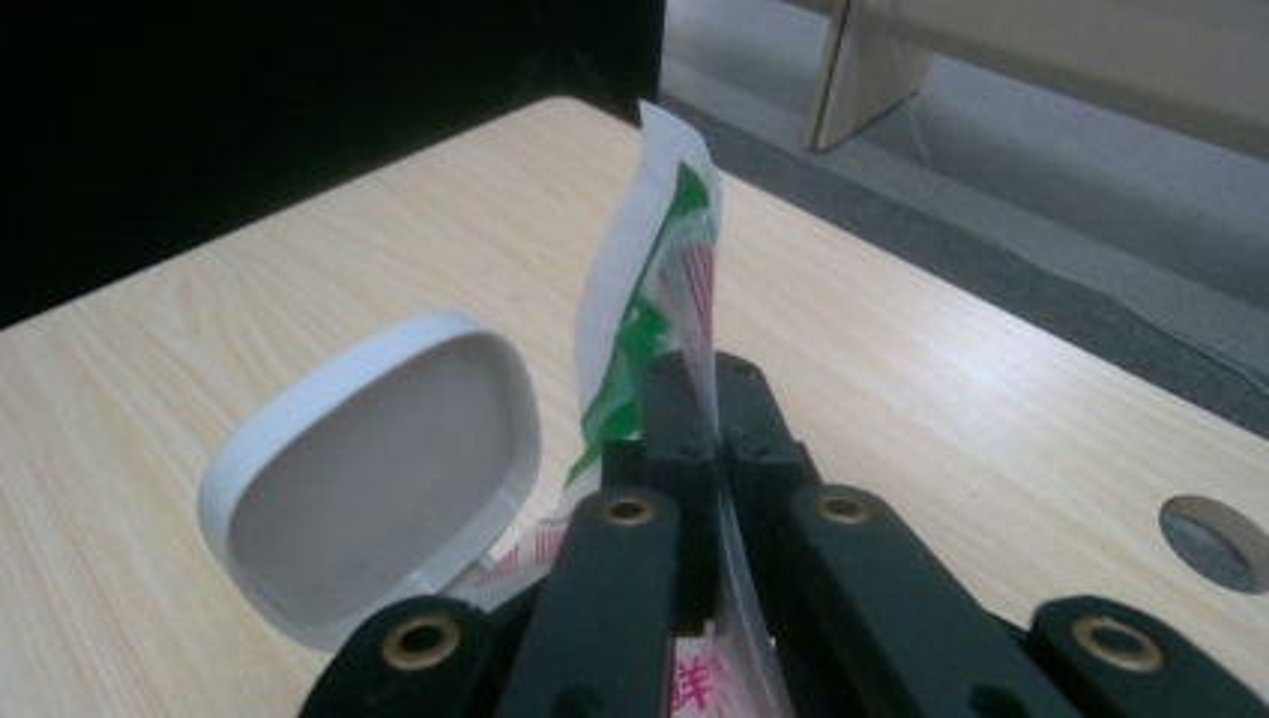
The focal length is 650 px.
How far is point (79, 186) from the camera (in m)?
0.59
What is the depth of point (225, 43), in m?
0.62
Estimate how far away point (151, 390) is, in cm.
34.7
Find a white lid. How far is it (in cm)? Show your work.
Position in the image: (366, 486)
Opposite edges: (232, 576), (529, 378)
Apparent size = √((529 - 232)² + (576 - 378)²) = 357 px
True size ≈ 7.4 cm
Distance = focal length · true size / apparent size = 650 · 7.4 / 357 = 13.5 cm
